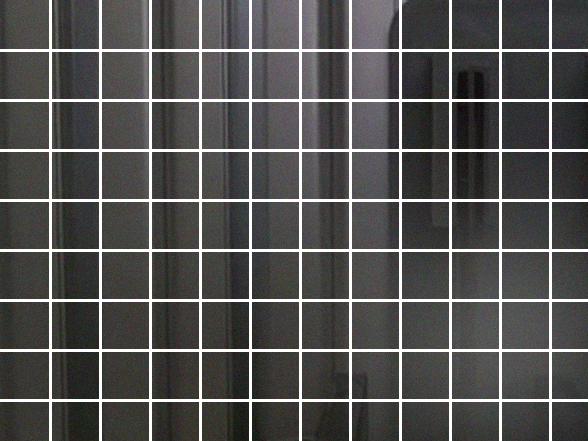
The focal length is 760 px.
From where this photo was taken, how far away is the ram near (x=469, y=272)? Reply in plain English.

It's 6.3 inches away.

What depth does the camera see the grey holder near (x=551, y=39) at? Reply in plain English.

I'd estimate 6.2 inches.

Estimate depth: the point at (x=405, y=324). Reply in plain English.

It's 6.7 inches away.

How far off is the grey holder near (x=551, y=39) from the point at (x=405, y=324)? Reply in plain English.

~2.8 inches

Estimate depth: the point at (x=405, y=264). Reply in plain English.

I'd estimate 6.7 inches.

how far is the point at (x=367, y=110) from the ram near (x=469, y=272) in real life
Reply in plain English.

Close to 1.7 inches.

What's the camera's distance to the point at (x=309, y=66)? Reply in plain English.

Approximately 6.9 inches.

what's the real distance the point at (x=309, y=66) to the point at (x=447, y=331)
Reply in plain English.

They're about 2.6 inches apart.

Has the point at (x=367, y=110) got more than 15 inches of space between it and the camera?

No

